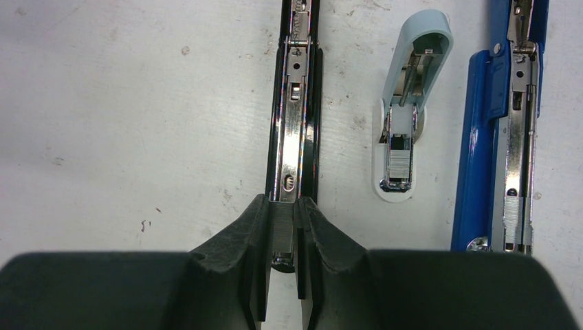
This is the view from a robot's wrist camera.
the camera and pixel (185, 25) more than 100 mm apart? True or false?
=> True
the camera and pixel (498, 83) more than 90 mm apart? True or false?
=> True
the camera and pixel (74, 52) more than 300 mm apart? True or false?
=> False
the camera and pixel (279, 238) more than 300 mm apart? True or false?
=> False
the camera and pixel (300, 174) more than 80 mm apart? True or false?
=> True
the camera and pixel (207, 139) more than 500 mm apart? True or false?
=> False
